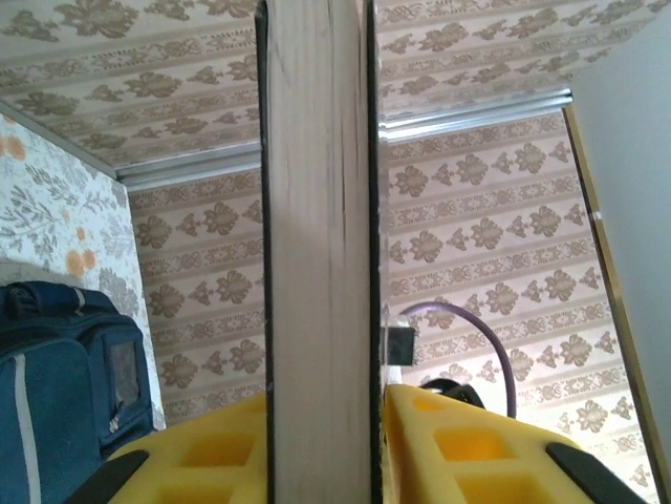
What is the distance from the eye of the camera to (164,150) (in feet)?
2.503

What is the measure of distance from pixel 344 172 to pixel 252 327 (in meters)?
0.792

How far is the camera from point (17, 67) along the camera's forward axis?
0.445 m

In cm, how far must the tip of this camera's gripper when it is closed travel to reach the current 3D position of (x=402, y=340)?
14.1

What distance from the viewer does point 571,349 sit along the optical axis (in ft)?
2.813

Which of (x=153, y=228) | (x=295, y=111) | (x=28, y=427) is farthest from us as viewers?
(x=153, y=228)

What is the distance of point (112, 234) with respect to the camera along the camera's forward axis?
0.686 meters

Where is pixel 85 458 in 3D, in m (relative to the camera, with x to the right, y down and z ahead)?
(-0.221, 0.179, 0.352)

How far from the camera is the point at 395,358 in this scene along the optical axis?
0.231m

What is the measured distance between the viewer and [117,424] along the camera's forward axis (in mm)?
454

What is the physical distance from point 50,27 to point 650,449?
1215 mm

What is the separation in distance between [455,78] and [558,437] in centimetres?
75.5

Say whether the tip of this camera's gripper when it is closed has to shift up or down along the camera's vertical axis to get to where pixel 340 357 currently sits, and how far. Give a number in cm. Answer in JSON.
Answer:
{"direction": "up", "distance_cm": 1.9}

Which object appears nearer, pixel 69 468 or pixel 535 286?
pixel 69 468

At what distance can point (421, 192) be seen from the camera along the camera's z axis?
2.841 feet

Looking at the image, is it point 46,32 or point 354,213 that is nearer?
point 354,213

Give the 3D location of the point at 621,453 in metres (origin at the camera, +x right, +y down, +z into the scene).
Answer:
(0.589, 0.418, 0.844)

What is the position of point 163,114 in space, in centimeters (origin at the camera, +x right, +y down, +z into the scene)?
(-27.1, -21.1, 62.4)

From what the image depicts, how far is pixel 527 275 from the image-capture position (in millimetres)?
865

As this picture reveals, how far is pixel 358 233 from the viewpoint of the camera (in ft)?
0.199

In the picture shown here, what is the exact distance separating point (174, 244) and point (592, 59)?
2.901ft

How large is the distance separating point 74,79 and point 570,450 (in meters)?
0.602

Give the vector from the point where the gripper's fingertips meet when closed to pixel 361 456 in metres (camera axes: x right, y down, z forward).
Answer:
(0.001, -0.004, -0.034)

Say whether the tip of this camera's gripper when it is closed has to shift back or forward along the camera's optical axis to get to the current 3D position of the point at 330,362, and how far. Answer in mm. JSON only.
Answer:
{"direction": "back", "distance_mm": 34}

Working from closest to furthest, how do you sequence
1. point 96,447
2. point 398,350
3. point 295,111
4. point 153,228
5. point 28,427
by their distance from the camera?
point 295,111
point 398,350
point 28,427
point 96,447
point 153,228

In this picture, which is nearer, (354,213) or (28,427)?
(354,213)

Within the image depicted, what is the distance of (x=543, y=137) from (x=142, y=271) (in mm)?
901
